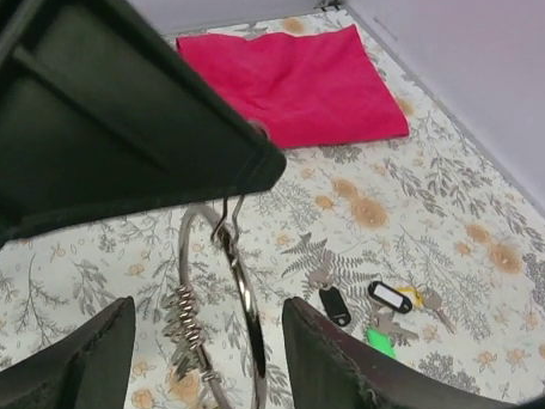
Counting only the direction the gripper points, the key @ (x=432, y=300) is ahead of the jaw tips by 7.8in.
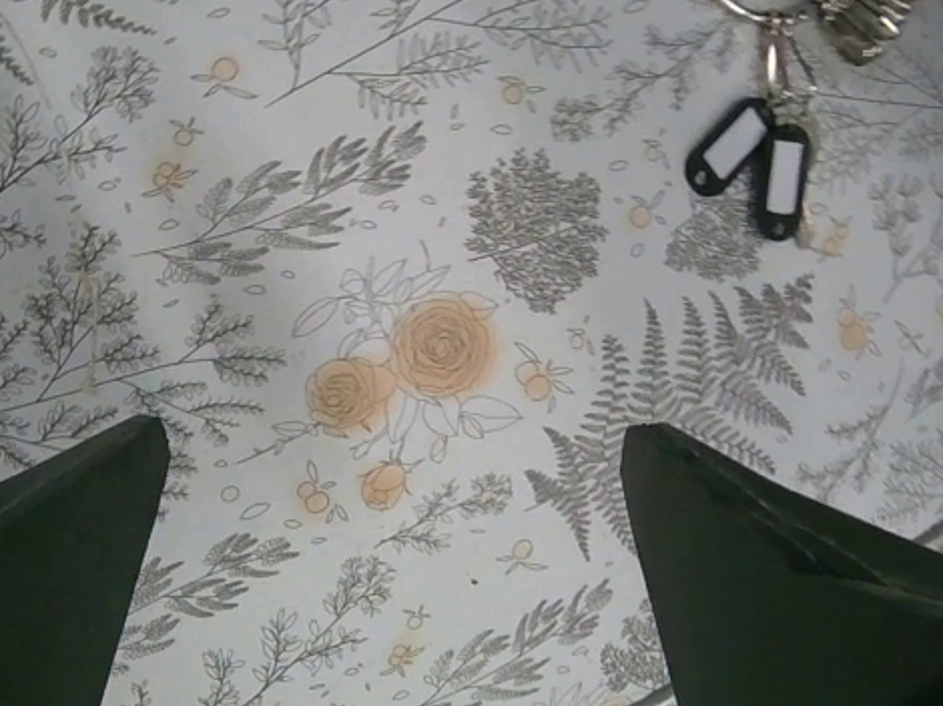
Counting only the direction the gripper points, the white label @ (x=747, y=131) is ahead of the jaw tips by 7.6in.
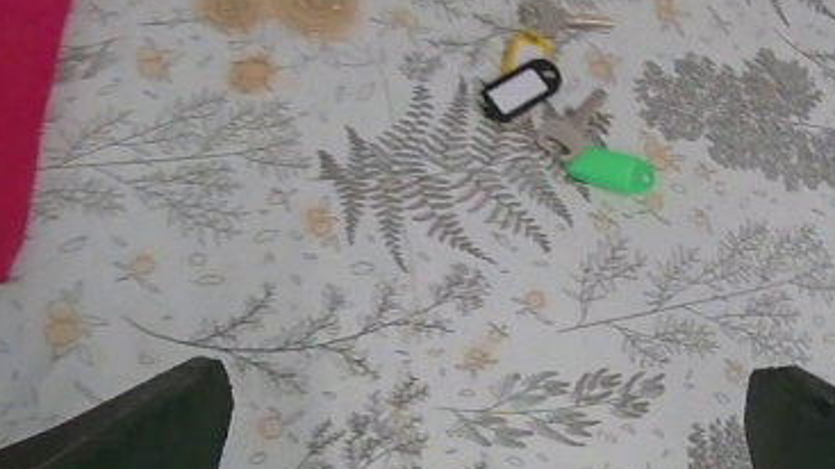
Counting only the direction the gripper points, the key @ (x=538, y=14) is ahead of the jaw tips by 13.1in.
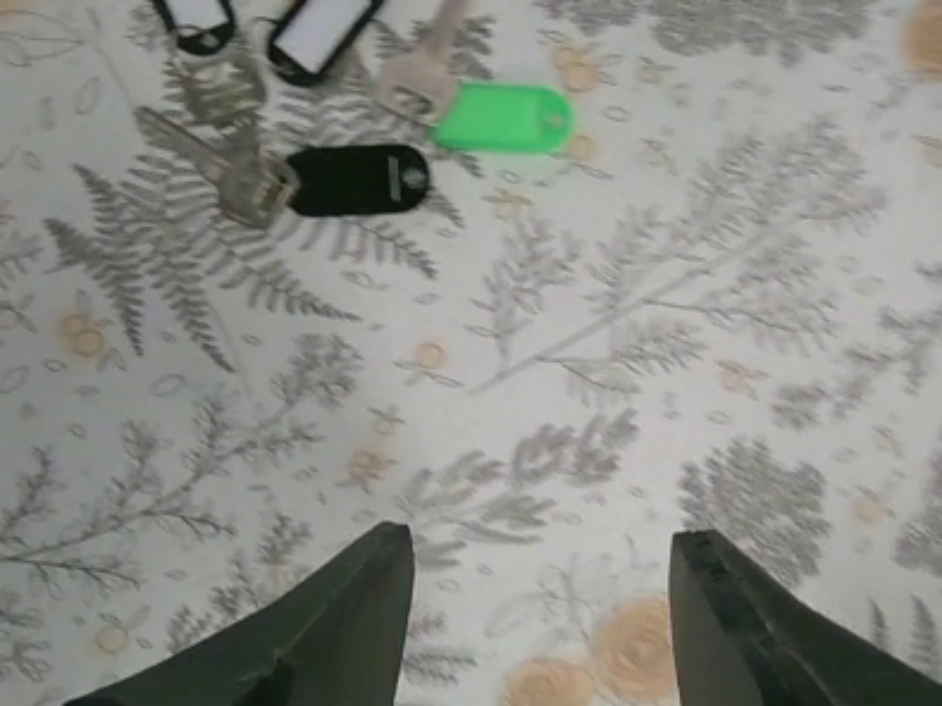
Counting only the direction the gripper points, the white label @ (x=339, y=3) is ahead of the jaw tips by 8.2in.
